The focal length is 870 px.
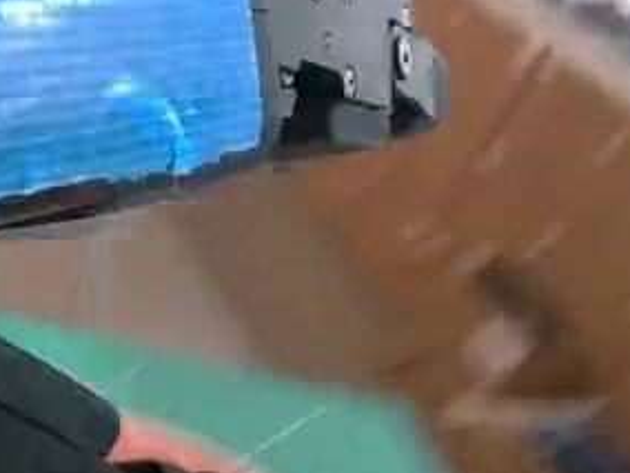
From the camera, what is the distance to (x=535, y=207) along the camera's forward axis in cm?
203.9

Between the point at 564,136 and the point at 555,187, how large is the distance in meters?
0.118

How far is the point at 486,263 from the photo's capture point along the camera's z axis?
2.099 m

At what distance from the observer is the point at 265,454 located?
45.0 cm

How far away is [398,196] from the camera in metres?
2.377

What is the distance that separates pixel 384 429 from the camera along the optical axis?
1.756 ft

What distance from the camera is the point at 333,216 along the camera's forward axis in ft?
8.375

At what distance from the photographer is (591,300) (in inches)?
73.81

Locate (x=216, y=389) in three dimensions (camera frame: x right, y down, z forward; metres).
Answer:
(-0.055, 0.086, 0.479)

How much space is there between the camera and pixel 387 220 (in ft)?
7.824

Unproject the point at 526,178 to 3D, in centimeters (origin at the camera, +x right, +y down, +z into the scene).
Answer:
(49.1, -13.0, 207.4)

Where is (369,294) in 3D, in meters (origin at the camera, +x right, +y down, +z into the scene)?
(0.145, 0.159, 2.371)

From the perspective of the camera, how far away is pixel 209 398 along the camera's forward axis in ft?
1.538
